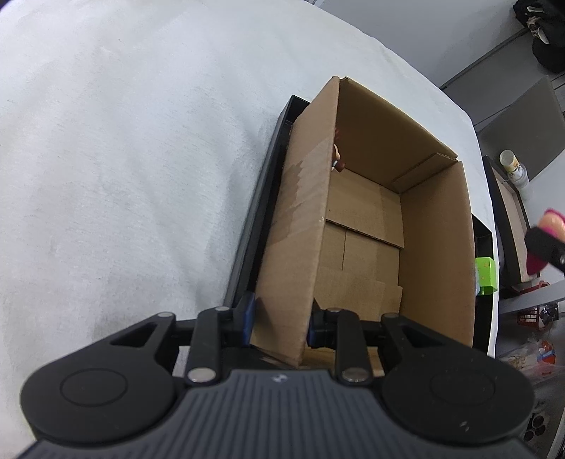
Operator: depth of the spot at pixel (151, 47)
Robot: 8.6 inches.
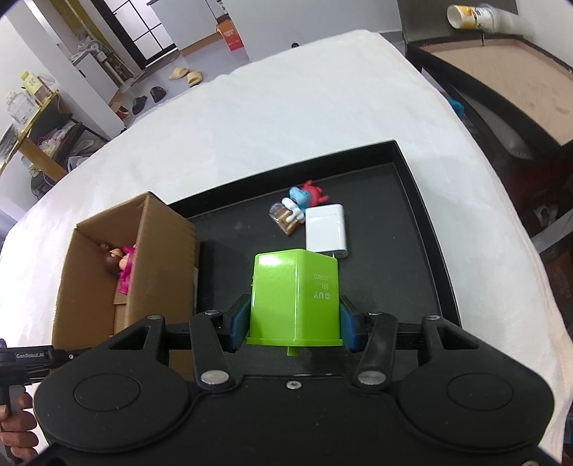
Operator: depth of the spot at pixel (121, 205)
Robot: 9.1 inches.
